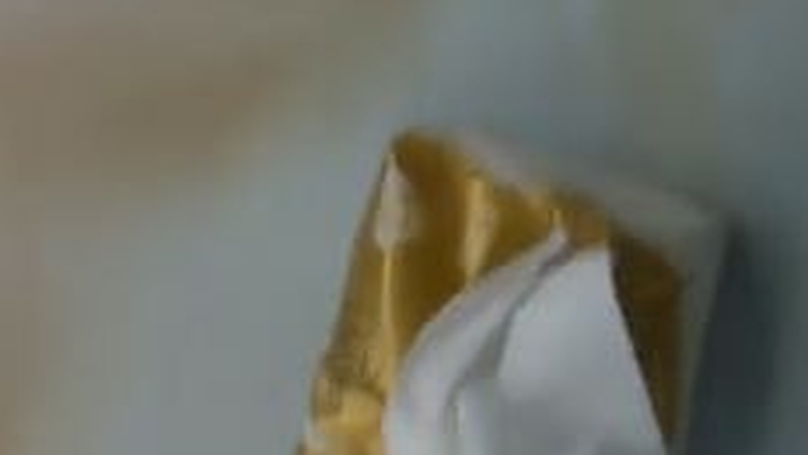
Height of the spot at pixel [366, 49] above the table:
0.0 inches
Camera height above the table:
17.7 inches
